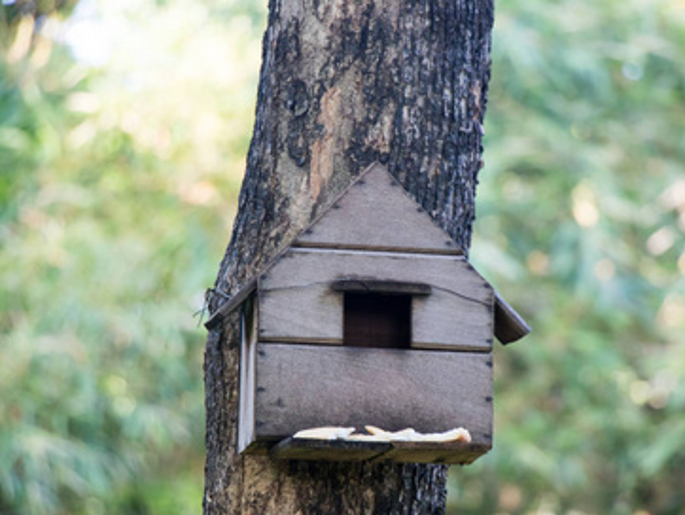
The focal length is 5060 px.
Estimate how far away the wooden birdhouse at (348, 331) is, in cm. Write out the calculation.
Endpoints: (238, 451), (458, 245)
True span ≈ 28.3 cm
Span in pixels = sqrt((458 - 238)^2 + (451 - 245)^2) = 301 px
Depth = focal length * true span / span in pixels = 5060 * 28.3 / 301 = 475.7 cm
